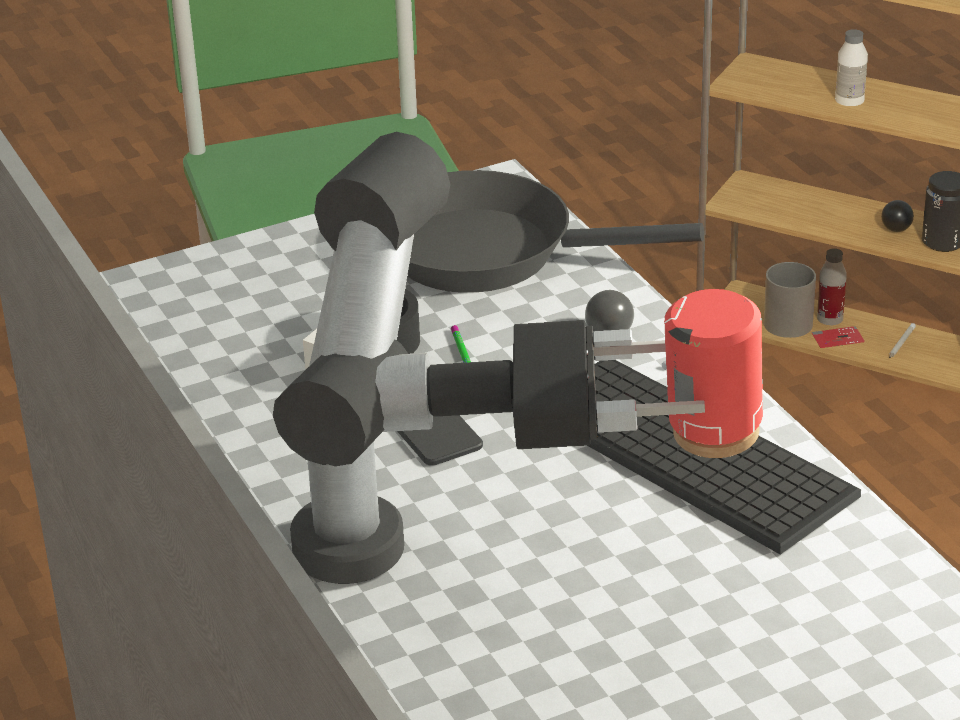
The ball at column 609, row 311 is at a depth of 8.4 ft.
Along the camera's viewing axis, the jar at column 715, row 371 is 6.2 ft out.
The distance of the jar at column 715, row 371 from the ball at column 609, row 311 is about 2.2 ft.
The distance between the lens and the keyboard at column 726, row 488 is 7.6 ft.
In this image, the depth of the pan at column 510, row 233 is roughly 9.1 ft.
Relative to the camera, the surface at column 221, row 460 sits at a depth of 6.6 ft.
